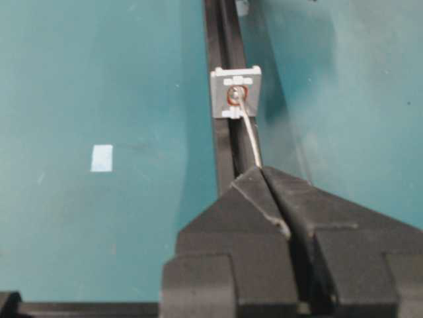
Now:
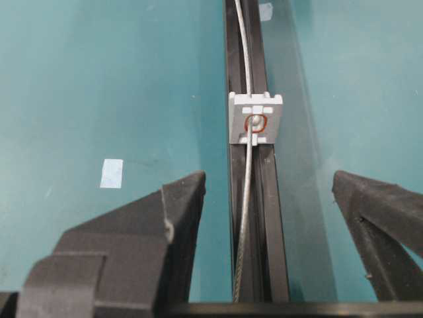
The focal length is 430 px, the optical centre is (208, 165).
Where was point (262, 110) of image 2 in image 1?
[242, 81]
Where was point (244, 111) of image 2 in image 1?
[225, 83]
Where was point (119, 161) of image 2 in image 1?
[109, 147]
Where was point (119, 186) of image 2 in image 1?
[109, 169]
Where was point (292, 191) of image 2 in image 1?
[275, 165]
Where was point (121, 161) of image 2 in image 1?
[110, 146]
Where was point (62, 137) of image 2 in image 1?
[51, 127]
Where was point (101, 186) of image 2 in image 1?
[91, 170]
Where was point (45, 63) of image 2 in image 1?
[31, 60]
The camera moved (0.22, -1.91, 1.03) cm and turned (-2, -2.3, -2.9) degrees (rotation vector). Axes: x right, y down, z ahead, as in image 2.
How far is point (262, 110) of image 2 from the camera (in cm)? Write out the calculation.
Same point in image 1: (242, 81)
Lens distortion: small
Without the rotation = (242, 81) rotated by (2, 2.3, 2.9) degrees = (264, 67)
Shift in y = 67 - 110 = -43 px
Pixels from centre = 67 - 165 = -98 px
Depth = (focal length * move down - pixels from centre * move ahead) / shift = (430 * (-1.91) - (-98) * 1.03) / (-43) = (-821.3 - (-100.94)) / (-43) = -720.36 / (-43) = 16.8 cm
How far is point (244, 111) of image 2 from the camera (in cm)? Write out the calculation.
Same point in image 1: (225, 83)
Lens distortion: small
Without the rotation = (225, 83) rotated by (2, 2.3, 2.9) degrees = (247, 69)
Shift in y = 69 - 111 = -42 px
Pixels from centre = 69 - 165 = -96 px
Depth = (focal length * move down - pixels from centre * move ahead) / shift = (430 * (-1.91) - (-96) * 1.03) / (-42) = (-821.3 - (-98.88)) / (-42) = -722.42 / (-42) = 17.2 cm
